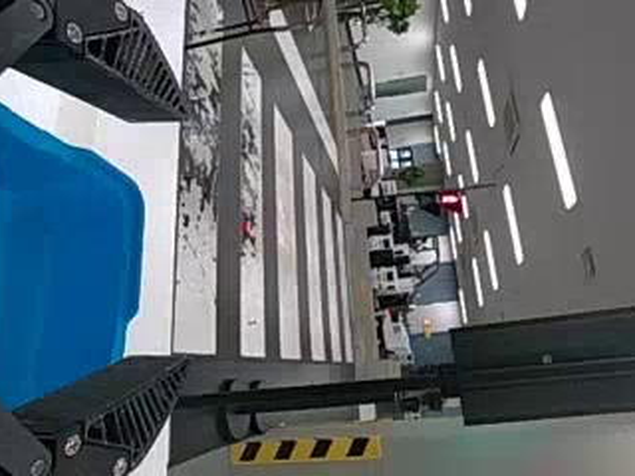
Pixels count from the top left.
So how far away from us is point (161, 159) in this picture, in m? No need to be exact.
0.58 metres
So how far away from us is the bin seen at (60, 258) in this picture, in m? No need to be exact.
0.37 metres
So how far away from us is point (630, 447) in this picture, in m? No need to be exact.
1.83 metres
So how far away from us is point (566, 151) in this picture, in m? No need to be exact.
3.77 metres
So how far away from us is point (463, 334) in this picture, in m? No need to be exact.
1.58 metres
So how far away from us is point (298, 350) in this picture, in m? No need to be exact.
3.70 metres
